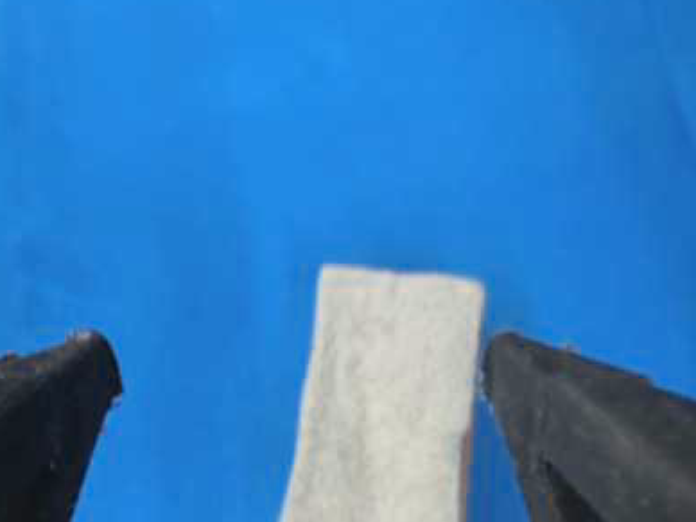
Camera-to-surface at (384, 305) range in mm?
394 mm
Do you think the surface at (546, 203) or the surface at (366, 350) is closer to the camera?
the surface at (366, 350)
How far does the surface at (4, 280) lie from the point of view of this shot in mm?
434 mm
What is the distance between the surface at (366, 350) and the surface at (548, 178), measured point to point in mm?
114 mm
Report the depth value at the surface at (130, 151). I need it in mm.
466 mm
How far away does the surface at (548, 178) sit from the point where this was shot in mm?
451 mm
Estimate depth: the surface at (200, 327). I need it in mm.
420 mm
